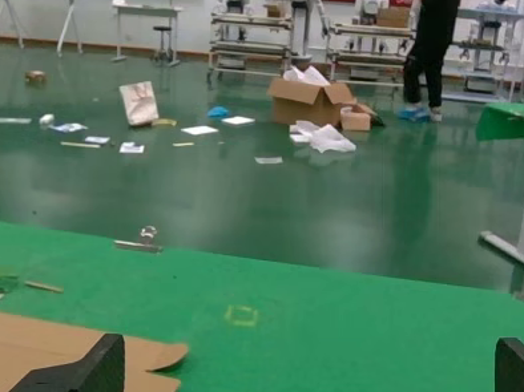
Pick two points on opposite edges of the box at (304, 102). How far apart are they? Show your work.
Physical size ≈ 58.5 cm
Opposite edges: (272, 100), (343, 105)
Apparent size = √((343 - 272)² + (105 - 100)²) = 71 px
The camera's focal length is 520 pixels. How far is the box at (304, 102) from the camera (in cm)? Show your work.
Depth = focal length × physical size / apparent size = 520 × 58.5 / 71 = 428.5 cm
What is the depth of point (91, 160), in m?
3.279
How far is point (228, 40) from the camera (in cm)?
622.3
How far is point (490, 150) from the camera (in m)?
3.998
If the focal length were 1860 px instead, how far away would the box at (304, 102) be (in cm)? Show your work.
Depth = focal length × physical size / apparent size = 1860 × 58.5 / 71 = 1532.5 cm
